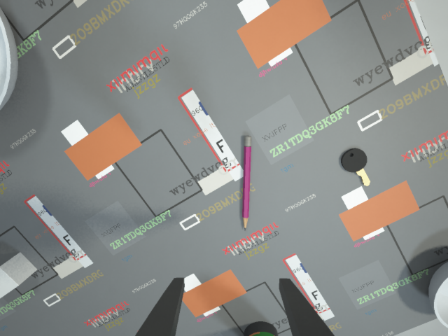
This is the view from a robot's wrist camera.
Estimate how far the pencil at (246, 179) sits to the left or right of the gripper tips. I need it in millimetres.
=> 19 millimetres to the right.
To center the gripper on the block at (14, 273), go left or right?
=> Left.
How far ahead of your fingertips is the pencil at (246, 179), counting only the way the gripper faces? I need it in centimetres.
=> 11.3 centimetres.
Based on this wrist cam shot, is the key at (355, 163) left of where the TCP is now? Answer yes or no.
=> No.
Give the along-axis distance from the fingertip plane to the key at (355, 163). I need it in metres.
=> 0.111 metres.
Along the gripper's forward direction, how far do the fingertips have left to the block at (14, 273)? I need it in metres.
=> 0.111 metres.
